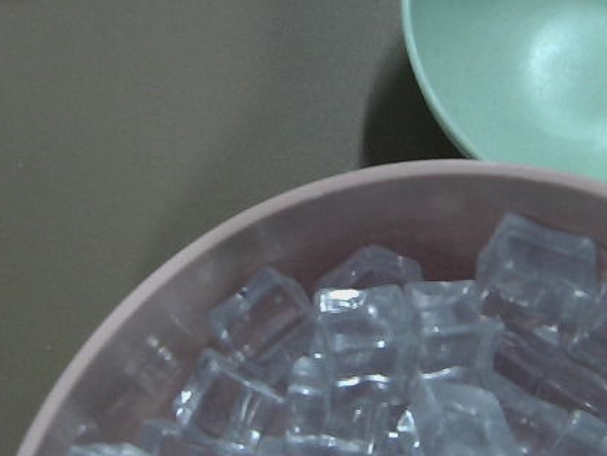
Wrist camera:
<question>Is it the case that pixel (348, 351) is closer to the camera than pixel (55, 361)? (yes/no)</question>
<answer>Yes.</answer>
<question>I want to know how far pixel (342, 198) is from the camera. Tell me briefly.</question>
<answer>Maybe 160 millimetres.</answer>
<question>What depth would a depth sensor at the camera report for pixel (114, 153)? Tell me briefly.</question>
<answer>258 millimetres, roughly.</answer>
